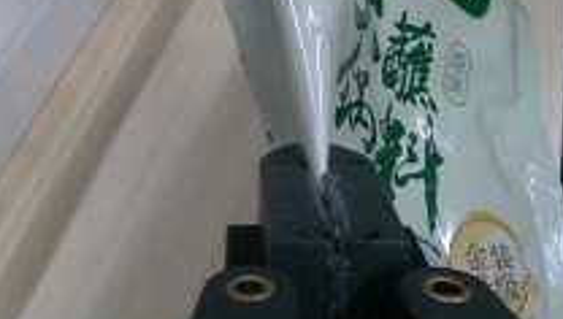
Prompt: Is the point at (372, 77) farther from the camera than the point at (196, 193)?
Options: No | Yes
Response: No

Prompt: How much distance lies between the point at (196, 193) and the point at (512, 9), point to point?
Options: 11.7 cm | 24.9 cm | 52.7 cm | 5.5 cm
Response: 11.7 cm

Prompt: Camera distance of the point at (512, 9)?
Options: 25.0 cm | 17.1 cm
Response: 17.1 cm

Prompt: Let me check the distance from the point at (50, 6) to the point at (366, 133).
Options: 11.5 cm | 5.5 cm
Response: 11.5 cm

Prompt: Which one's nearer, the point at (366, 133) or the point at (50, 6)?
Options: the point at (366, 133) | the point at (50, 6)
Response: the point at (366, 133)

